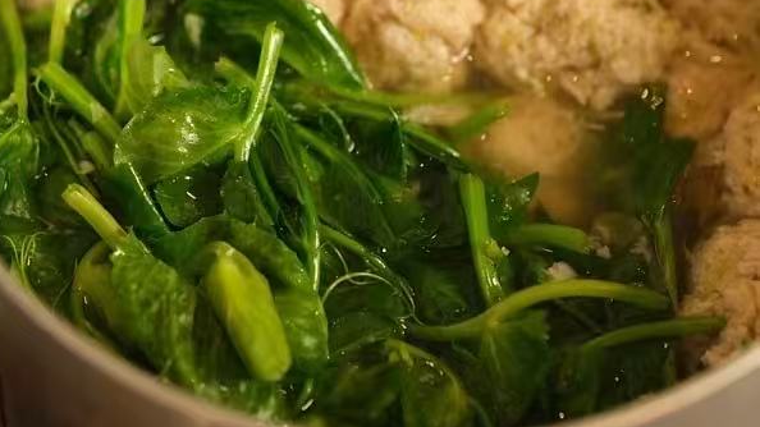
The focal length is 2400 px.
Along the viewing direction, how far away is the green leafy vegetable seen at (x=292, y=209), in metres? 0.551
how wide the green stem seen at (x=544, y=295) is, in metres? 0.004
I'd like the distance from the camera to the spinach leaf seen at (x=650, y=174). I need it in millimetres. 568
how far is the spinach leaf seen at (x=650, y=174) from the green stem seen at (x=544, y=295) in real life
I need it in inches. 2.2
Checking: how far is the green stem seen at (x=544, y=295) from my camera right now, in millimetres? 529
